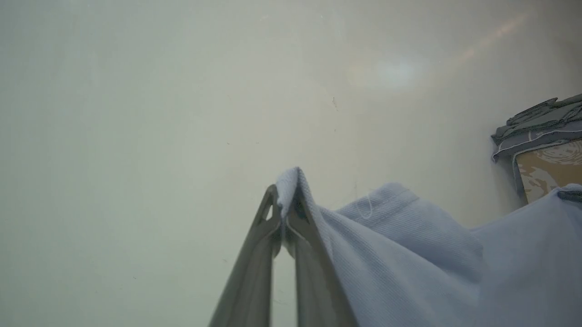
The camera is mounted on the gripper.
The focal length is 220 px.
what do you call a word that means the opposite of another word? an antonym
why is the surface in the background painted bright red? it isn't red, it's a pale, greyish white.
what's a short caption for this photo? gripper pinching fabric over a pale surface
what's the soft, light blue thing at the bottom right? a piece of cloth
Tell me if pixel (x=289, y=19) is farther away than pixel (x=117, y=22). Yes.
